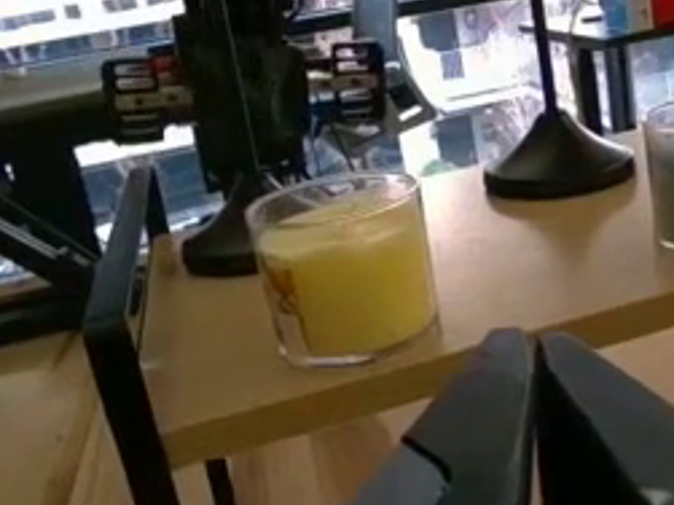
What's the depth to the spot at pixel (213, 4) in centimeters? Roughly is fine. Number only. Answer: 57
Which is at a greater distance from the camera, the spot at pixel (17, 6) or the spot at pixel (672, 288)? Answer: spot at pixel (17, 6)
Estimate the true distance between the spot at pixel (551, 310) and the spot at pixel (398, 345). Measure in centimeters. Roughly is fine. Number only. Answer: 5
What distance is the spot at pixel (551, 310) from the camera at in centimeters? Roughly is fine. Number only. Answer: 25
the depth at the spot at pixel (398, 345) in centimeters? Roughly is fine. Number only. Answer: 24
